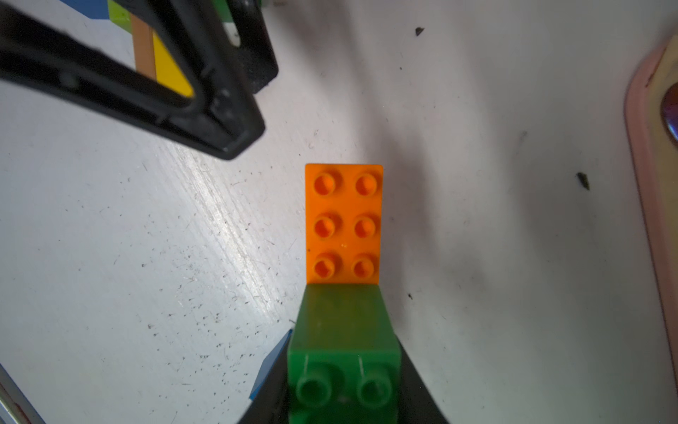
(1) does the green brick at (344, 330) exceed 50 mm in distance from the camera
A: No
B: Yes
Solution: B
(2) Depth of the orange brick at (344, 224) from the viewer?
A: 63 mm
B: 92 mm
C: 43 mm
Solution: B
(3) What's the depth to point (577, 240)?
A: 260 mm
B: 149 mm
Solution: B
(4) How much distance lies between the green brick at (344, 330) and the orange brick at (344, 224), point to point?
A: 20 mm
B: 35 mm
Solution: B
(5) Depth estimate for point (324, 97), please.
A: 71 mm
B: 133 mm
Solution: B
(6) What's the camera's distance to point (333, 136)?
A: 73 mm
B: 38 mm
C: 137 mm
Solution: C
